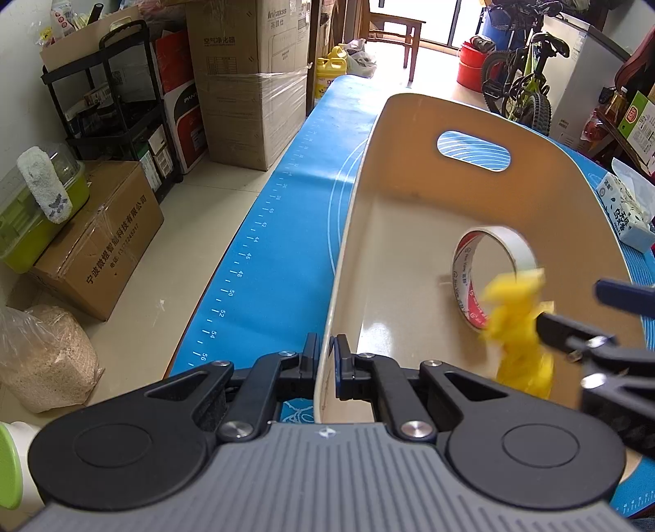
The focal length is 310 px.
From the camera's viewpoint, the farther of the spot at pixel (231, 102) and the blue mat at (254, 262) is the spot at pixel (231, 102).
The z-distance from the camera to the beige bin at (409, 123) is 9.9 inches.
The z-distance from the camera to the spot at pixel (195, 316) is 9.0 inches.
The actual distance between the beige bin at (409, 123) and the blue mat at (254, 262) is close to 7.4 inches.
The distance from the camera to the spot at pixel (419, 261) comes out to 10.6 inches.
